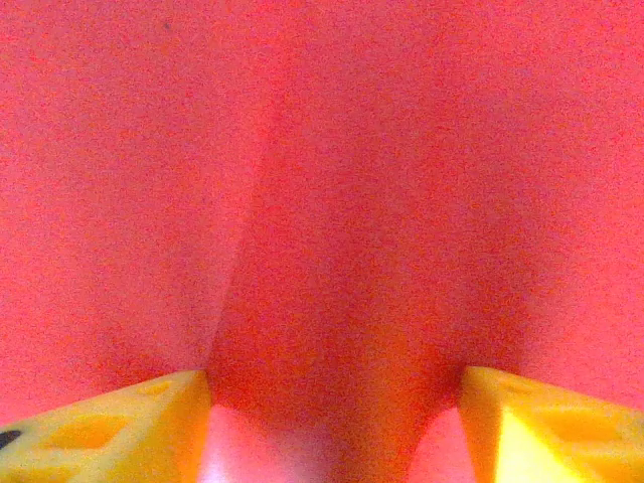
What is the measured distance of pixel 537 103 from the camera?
0.072m

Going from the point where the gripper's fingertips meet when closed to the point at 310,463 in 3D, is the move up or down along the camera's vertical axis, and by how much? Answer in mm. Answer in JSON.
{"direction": "down", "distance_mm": 22}

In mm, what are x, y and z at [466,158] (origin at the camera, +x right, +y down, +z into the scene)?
(27, -16, 75)

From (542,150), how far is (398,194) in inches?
1.12

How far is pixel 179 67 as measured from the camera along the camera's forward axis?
0.070m

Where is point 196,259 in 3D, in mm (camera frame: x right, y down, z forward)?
(-27, 4, 82)

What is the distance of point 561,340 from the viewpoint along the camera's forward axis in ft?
0.289

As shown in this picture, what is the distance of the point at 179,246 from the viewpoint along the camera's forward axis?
81mm

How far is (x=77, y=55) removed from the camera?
2.74 inches

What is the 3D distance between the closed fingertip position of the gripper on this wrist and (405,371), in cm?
1.8

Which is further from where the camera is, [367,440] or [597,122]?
[367,440]

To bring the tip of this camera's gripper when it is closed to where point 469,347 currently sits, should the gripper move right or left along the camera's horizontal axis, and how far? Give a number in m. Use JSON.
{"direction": "right", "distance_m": 0.031}

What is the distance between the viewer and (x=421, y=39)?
2.70 inches

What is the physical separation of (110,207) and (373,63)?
2.29 inches

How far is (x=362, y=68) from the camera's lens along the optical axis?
7.0 centimetres

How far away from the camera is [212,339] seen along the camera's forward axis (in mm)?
88

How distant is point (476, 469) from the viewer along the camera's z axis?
0.083 m

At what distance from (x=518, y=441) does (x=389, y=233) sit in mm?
42

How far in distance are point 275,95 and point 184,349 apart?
2.32 inches

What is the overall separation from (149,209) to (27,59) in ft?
0.108

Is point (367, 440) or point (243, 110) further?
point (367, 440)

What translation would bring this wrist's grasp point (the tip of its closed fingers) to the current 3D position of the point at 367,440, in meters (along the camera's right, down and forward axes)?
(0.009, 0.014, 0.005)

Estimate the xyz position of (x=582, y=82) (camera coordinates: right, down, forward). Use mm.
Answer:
(46, -29, 71)
